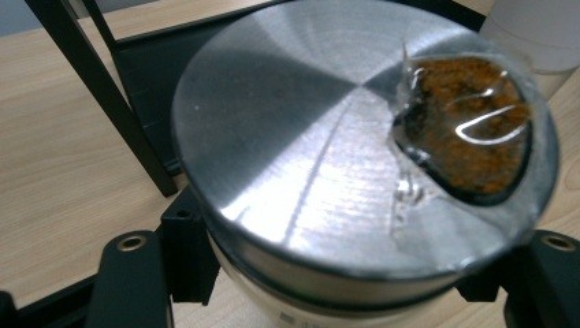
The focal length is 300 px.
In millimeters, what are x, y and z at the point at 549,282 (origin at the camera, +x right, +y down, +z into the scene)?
(55, 25, 63)

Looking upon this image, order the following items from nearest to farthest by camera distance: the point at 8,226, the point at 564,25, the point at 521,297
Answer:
the point at 521,297 → the point at 564,25 → the point at 8,226

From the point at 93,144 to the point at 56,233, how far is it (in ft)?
0.261

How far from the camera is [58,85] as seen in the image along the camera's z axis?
12.03 inches

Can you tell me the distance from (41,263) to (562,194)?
1.208ft

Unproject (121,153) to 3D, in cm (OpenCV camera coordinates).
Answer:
(-14.3, -0.9, 25.0)

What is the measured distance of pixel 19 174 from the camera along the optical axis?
9.25 inches

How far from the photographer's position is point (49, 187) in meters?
0.229

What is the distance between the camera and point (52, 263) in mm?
201

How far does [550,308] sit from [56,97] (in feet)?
1.249

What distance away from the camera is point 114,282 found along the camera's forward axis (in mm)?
67

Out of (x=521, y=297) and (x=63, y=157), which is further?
(x=63, y=157)

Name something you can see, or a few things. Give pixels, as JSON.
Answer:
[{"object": "jar", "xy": [356, 178]}]

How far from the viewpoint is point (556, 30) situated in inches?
6.11

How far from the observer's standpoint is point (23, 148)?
251 millimetres

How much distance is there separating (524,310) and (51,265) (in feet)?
0.842

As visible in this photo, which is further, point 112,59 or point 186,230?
point 112,59

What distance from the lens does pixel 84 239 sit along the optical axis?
211 millimetres
